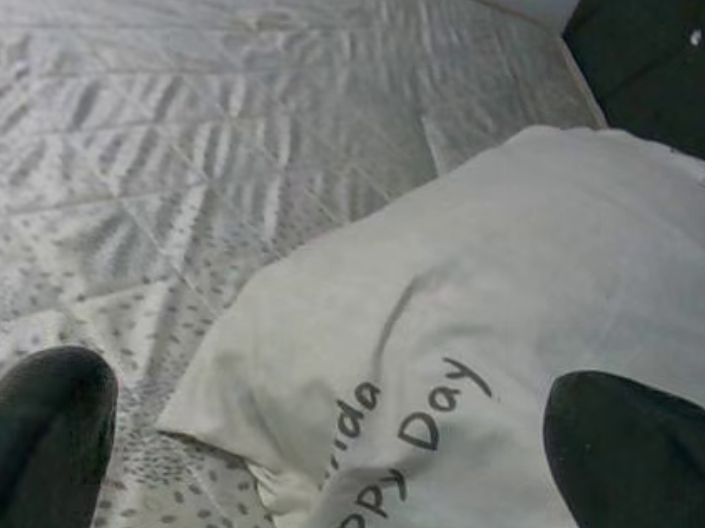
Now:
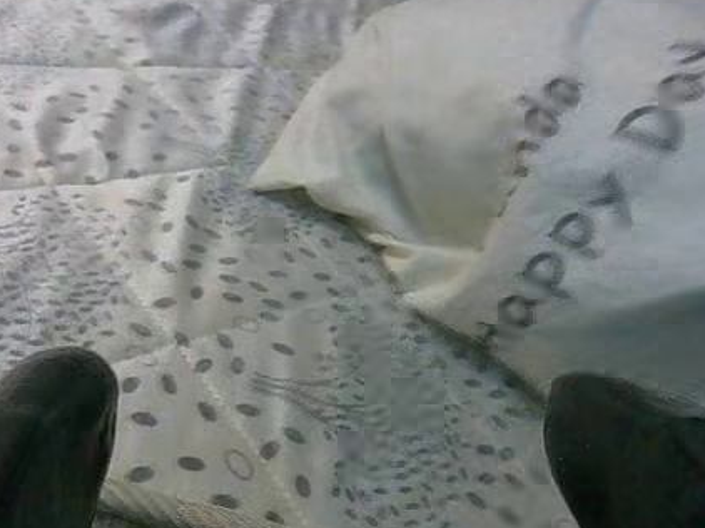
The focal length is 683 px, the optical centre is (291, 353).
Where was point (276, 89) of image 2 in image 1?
[194, 299]
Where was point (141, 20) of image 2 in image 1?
[80, 247]
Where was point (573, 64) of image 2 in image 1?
[376, 369]
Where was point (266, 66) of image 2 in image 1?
[187, 272]
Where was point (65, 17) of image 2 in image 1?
[16, 260]
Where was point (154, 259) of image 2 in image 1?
hidden
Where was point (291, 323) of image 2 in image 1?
out of view
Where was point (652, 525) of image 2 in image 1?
on the gripper
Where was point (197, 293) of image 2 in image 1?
out of view
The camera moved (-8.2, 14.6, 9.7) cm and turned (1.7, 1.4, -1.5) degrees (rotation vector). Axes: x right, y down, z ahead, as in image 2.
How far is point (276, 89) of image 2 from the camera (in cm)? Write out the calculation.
In image 1: (194, 299)
Lens distortion: small
Corrected for the turn = (194, 299) rotated by (-1.7, -1.4, 1.5) degrees = (178, 316)
Disparity in y = 316 - 89 = 227 px
Pixels from centre = 316 - 353 = -37 px
Depth = (focal length * move down - pixels from centre * move ahead) / disparity = (683 * 14.6 - (-37) * 9.7) / 227 = (9971.8 - (-358.9)) / 227 = 10330.7 / 227 = 45.5 cm
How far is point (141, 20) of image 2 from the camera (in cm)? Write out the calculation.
In image 1: (80, 247)
Lens distortion: small
Corrected for the turn = (80, 247) rotated by (-1.7, -1.4, 1.5) degrees = (65, 261)
Disparity in y = 261 - 20 = 241 px
Pixels from centre = 261 - 353 = -92 px
Depth = (focal length * move down - pixels from centre * move ahead) / disparity = (683 * 14.6 - (-92) * 9.7) / 241 = (9971.8 - (-892.4)) / 241 = 10864.2 / 241 = 45.1 cm
